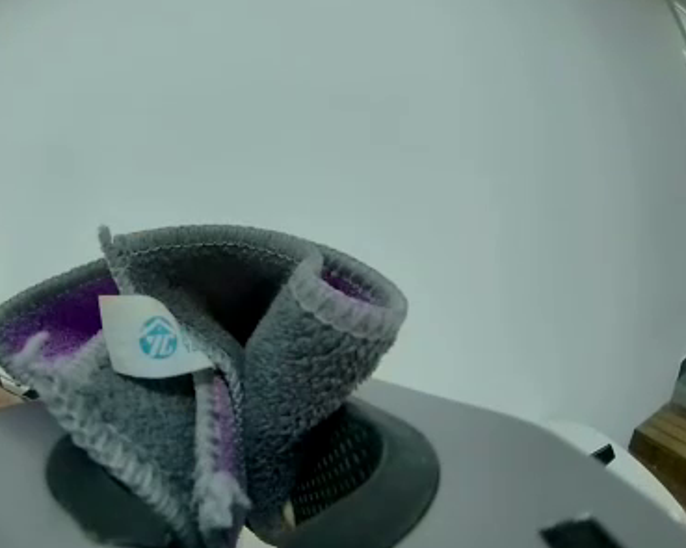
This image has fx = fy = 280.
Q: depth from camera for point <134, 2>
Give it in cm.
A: 40.4
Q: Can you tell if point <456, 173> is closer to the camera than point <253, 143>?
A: No
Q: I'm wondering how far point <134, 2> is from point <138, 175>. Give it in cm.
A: 54.6
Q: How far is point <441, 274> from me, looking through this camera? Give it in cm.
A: 64.3
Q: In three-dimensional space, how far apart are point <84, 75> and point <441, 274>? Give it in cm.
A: 104.4
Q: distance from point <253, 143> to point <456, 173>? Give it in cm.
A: 45.9
